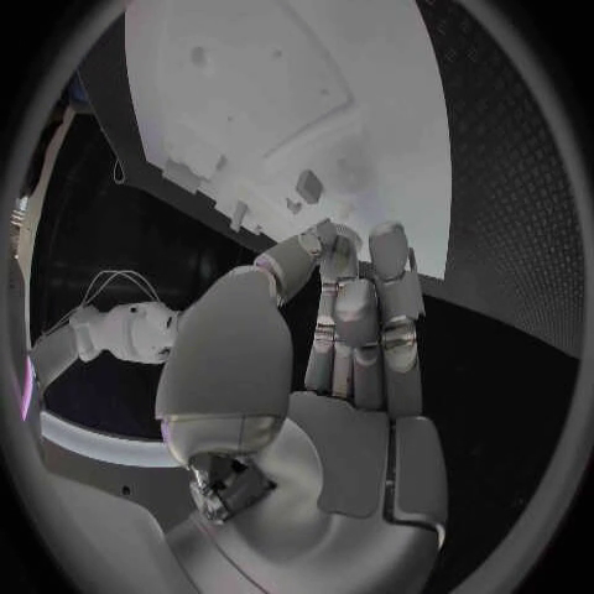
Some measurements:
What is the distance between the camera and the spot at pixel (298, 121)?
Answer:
The depth is 0.090 m.
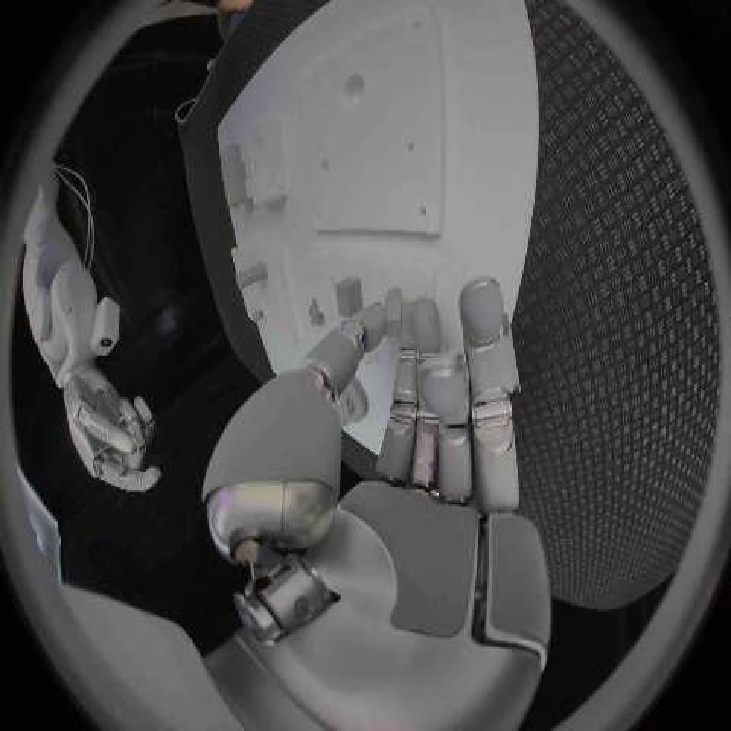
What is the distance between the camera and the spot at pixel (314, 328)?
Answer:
The depth is 0.231 m.
